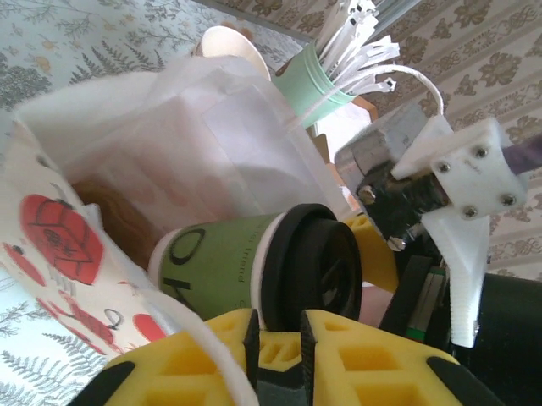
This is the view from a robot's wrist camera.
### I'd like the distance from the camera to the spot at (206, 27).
The camera is 56.4 cm from the spot at (206, 27).

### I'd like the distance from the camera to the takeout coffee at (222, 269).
The camera is 16.8 cm from the takeout coffee at (222, 269).

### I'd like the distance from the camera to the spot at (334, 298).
The camera is 17.3 cm from the spot at (334, 298).

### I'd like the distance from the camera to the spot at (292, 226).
The camera is 16.6 cm from the spot at (292, 226).

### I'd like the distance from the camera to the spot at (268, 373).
The camera is 12.1 cm from the spot at (268, 373).

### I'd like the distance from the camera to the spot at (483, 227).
The camera is 10.8 cm from the spot at (483, 227).

